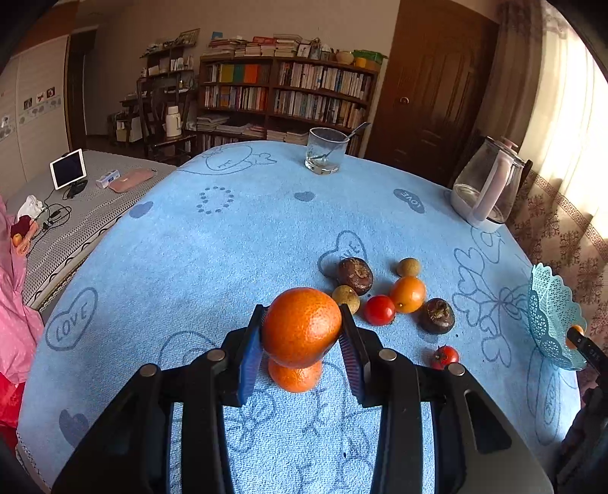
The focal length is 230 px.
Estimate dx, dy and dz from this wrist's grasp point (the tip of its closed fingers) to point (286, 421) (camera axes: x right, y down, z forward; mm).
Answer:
(-10, 86, 3)

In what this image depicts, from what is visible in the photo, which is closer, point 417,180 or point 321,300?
point 321,300

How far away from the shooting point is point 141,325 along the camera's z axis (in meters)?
0.158

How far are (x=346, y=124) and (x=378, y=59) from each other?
0.628 m

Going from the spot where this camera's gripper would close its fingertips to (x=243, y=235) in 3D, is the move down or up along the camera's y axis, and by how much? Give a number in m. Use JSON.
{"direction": "up", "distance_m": 0.053}

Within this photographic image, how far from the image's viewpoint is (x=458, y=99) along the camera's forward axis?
4.245ft

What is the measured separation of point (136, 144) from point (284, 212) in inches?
123.47

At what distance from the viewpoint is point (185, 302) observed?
0.619ft

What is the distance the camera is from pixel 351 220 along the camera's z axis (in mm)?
319

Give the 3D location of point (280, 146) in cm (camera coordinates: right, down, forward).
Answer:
(-4.8, -23.1, 48.5)

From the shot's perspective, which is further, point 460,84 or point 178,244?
point 460,84

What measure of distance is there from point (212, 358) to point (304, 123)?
2051mm

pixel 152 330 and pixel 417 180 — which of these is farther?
pixel 417 180

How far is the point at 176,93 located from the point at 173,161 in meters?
0.648

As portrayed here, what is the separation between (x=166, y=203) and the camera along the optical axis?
27.2 cm

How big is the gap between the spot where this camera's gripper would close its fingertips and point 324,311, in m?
0.035

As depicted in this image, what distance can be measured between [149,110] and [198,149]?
0.699 m

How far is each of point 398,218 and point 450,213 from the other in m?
0.168

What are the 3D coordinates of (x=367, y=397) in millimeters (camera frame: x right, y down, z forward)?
(21, 48, 63)

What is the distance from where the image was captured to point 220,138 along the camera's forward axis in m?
2.028

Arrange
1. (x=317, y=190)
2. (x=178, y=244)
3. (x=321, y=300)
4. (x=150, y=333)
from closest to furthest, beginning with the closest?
(x=321, y=300), (x=150, y=333), (x=178, y=244), (x=317, y=190)

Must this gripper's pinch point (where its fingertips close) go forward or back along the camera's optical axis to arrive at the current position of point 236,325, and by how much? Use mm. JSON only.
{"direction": "forward", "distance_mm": 55}

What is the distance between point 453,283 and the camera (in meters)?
0.262

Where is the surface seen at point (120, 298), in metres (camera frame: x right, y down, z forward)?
(-0.171, 0.045, 0.168)

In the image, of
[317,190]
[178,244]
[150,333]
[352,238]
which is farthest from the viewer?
[317,190]

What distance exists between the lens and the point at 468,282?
266 millimetres

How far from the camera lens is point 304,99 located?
1625 mm
